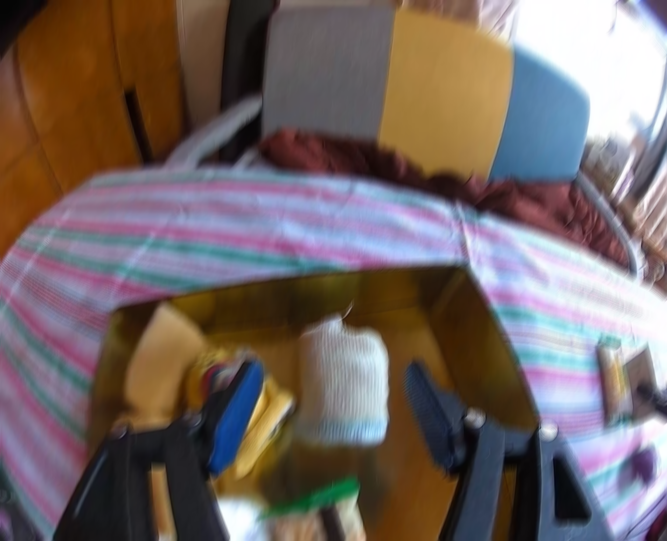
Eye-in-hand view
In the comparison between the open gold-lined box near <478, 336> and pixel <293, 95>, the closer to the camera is the open gold-lined box near <478, 336>.
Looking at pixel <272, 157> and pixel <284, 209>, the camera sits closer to pixel <284, 209>.
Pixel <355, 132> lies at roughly 735 millimeters from the camera.
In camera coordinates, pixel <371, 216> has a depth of 291 millimeters.
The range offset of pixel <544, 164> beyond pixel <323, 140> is 219 millimeters.
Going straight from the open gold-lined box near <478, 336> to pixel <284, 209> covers 231 millimeters.
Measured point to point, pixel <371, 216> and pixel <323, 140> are 220 millimeters apart.
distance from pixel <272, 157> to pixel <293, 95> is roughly 474 millimeters
